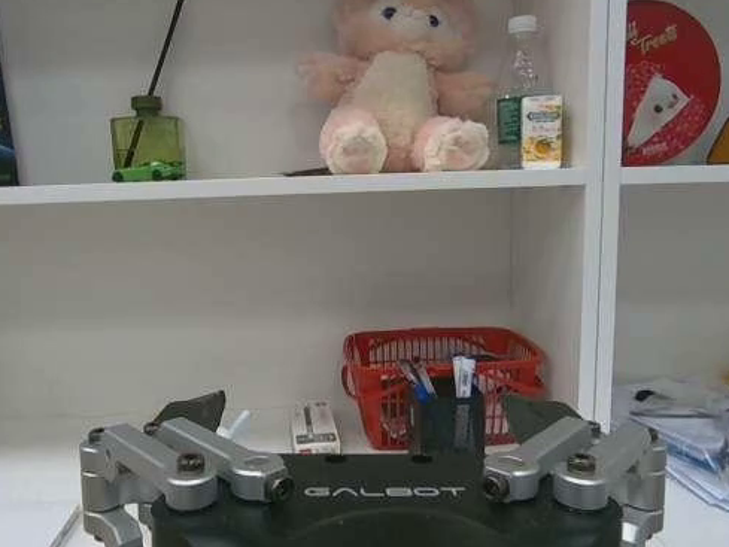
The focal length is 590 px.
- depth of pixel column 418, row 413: 62.4 centimeters
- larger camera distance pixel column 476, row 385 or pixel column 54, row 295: pixel column 54, row 295
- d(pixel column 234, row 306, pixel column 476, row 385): 36.4 centimeters
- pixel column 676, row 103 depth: 78.7 centimeters
